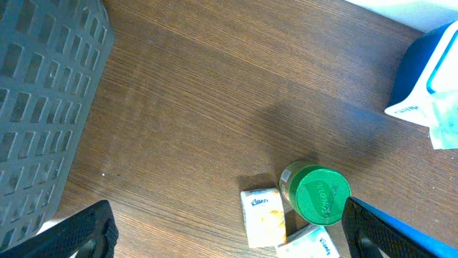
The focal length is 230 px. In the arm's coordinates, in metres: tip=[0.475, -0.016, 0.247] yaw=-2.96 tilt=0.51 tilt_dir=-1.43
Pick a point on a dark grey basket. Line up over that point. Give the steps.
Dark grey basket: at (56, 31)
Where the gripper would land: (224, 161)
Offset right in the image ≈ -0.161 m
Offset up in the image ≈ 0.131 m
Image right, in the arm's axes = (cos(yaw), sin(yaw)) = (cos(-2.96), sin(-2.96)) = (-0.984, -0.181)
Image up, in the arm's axes = (-sin(yaw), cos(yaw)) = (0.181, -0.984)
Move = offset right × image right + offset up × image up = -0.161 × (-0.984, -0.181) + 0.131 × (0.181, -0.984) = (0.182, -0.100) m
Target = tip + move = (0.475, -0.016) + (0.182, -0.100) = (0.657, -0.116) m
Length of the move = √(0.182² + (-0.100)²) = 0.208 m
Lined up already (within 0.02 m)? 0.208 ≥ 0.02, so no
